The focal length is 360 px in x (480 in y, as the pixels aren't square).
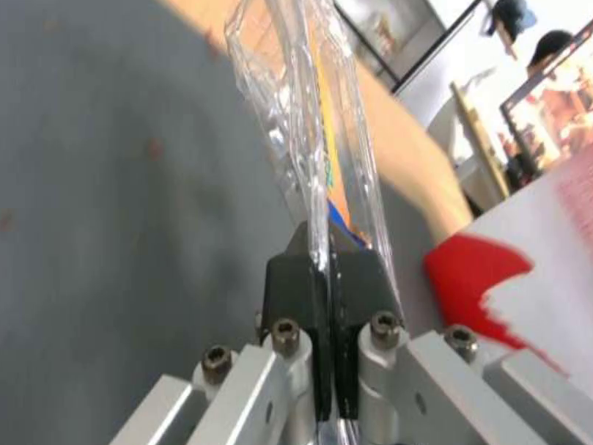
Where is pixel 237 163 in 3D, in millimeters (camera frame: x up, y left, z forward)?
(31, 41, 248)

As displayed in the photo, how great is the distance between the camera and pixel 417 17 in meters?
2.717

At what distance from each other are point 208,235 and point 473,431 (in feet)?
0.529

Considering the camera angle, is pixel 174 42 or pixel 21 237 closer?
pixel 21 237

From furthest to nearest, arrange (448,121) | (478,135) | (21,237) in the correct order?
(448,121) → (478,135) → (21,237)

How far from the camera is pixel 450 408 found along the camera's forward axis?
0.072 metres

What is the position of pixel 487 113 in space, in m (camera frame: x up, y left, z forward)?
(0.364, -0.848, 1.591)

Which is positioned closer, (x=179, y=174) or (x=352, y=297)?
(x=352, y=297)

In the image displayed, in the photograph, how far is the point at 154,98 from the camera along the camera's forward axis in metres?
0.216

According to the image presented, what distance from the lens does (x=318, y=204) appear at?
0.456 ft

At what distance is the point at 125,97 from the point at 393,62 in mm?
2938

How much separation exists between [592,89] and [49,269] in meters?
1.498

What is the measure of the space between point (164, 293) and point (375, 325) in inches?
4.35

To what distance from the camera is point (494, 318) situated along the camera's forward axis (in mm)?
344

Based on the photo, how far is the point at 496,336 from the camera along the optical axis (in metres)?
0.340

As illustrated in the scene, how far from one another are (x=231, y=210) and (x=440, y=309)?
0.885 ft

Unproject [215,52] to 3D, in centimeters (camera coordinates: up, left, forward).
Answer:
(10.5, 6.6, 29.0)

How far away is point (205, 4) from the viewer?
312 mm

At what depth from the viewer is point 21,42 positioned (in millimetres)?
167

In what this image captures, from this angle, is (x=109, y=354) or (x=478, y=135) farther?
(x=478, y=135)

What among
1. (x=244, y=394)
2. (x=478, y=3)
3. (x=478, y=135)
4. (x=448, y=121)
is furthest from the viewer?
(x=478, y=3)

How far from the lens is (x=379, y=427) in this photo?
0.099 m

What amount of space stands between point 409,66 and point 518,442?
9.862 ft
